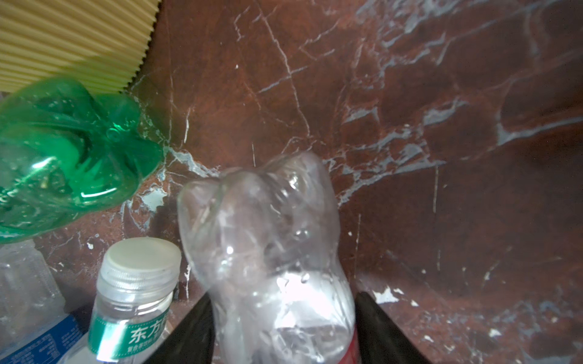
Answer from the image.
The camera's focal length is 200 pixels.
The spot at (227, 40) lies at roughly 11.6cm from the camera.
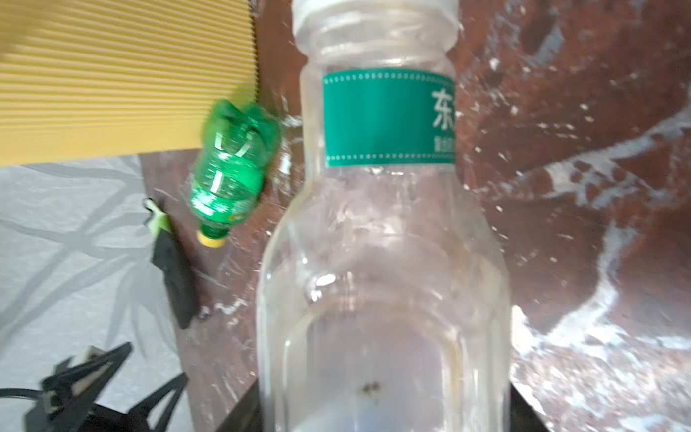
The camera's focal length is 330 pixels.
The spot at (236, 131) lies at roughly 28.9cm from the camera.
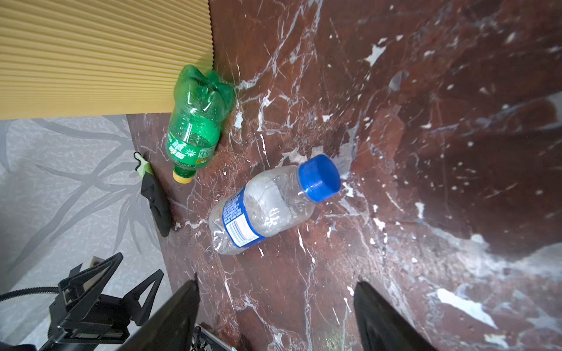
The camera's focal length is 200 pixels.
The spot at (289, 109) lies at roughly 18.7cm from the camera.
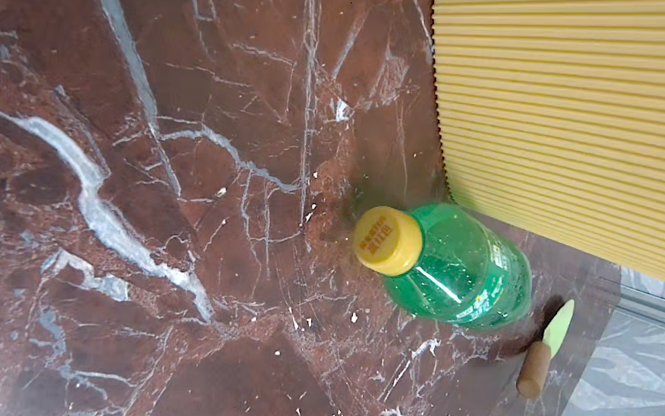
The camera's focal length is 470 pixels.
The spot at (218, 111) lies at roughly 19.0cm from the camera.
